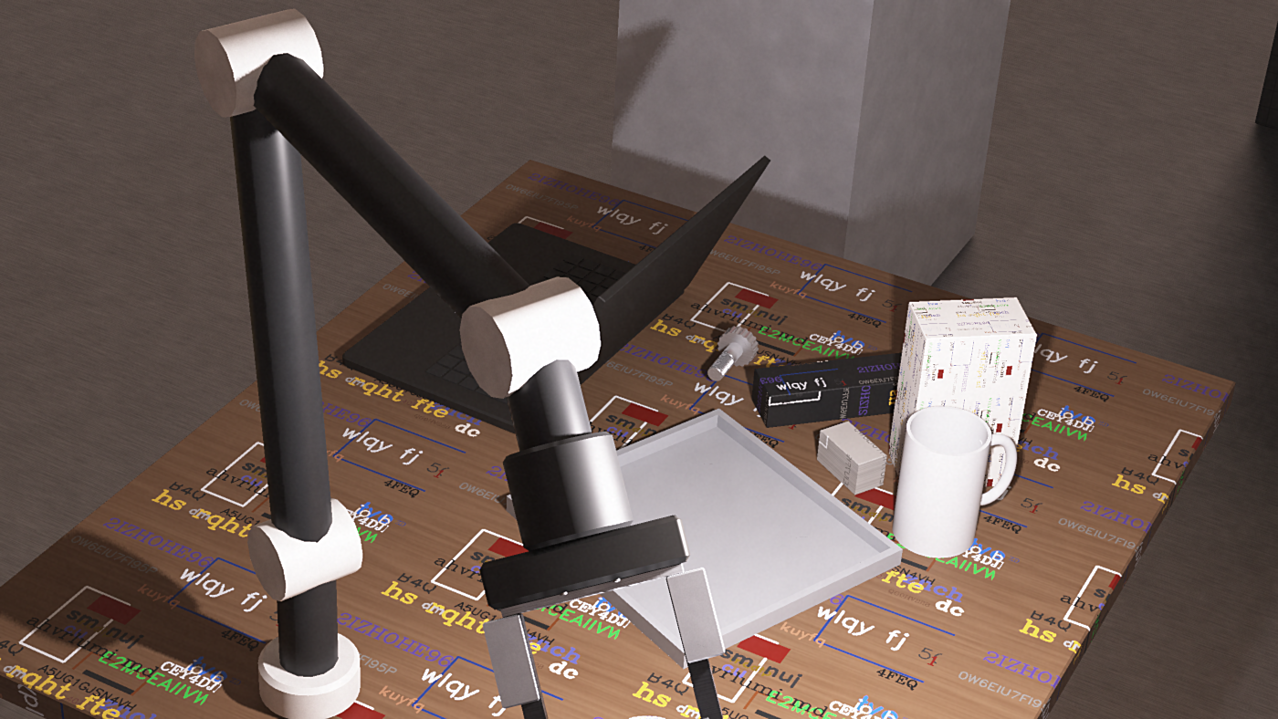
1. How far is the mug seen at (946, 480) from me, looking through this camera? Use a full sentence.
The range from the camera to the mug seen at (946, 480) is 6.6 feet.
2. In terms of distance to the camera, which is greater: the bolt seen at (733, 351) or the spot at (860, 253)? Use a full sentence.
Of the bolt seen at (733, 351) and the spot at (860, 253), the more remote from the camera is the spot at (860, 253).
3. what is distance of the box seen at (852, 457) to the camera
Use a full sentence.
The camera sees the box seen at (852, 457) at a depth of 6.9 feet.
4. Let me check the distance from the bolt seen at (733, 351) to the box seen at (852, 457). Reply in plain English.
Straight-line distance, the bolt seen at (733, 351) to the box seen at (852, 457): 0.7 feet.
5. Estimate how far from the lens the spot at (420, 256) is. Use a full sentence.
The spot at (420, 256) is at a depth of 4.9 feet.
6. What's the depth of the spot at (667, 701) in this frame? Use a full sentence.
Relative to the camera, the spot at (667, 701) sits at a depth of 6.2 feet.
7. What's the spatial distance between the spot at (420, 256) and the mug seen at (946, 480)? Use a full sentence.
The direct distance between the spot at (420, 256) and the mug seen at (946, 480) works out to 2.2 feet.
